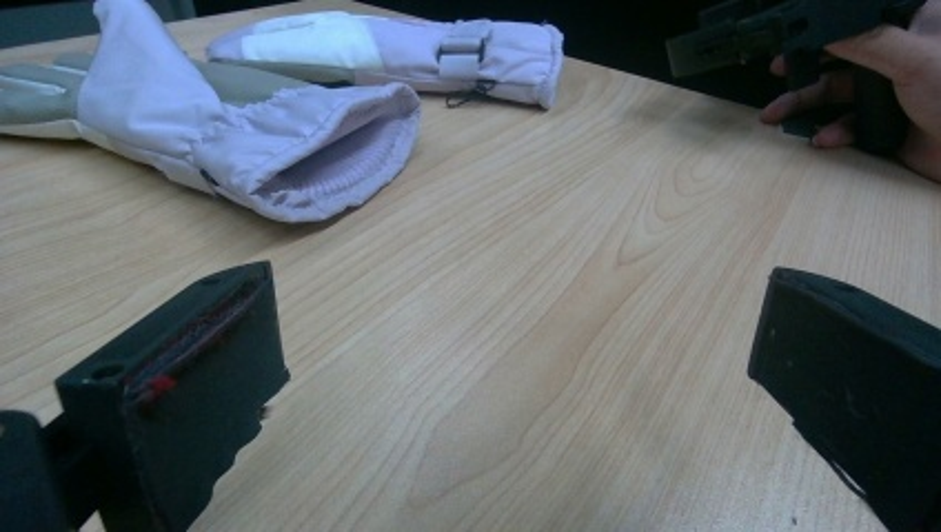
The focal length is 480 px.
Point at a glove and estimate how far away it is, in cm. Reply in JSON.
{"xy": [334, 47], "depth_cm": 31.6}
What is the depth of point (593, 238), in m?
0.220
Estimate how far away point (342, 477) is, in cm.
12.7
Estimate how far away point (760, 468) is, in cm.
13.7
